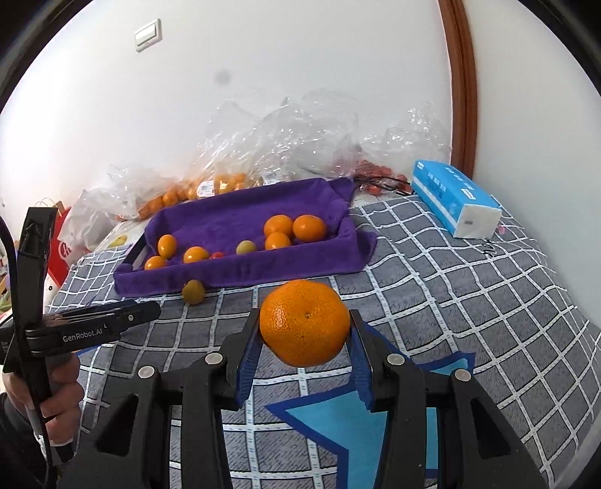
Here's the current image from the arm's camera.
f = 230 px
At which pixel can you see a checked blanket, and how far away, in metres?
(470,301), 0.187m

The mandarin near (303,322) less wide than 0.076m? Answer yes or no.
yes

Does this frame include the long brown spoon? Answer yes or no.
no

